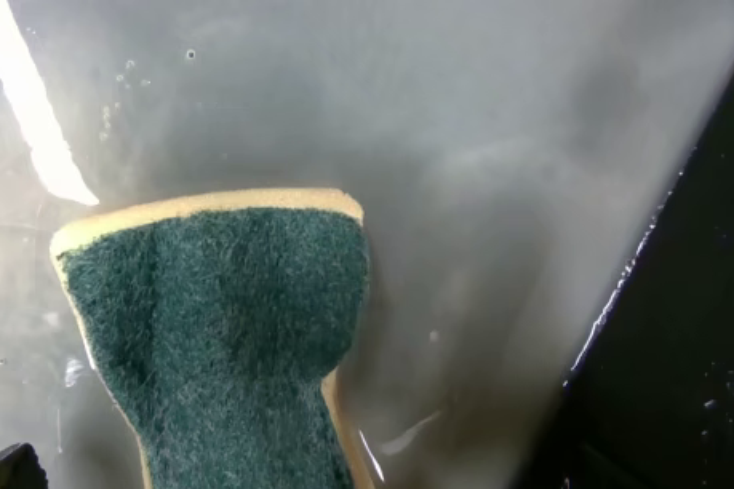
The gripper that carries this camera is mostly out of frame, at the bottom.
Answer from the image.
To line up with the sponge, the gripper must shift left.
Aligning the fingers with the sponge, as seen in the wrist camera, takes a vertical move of 3 cm up.
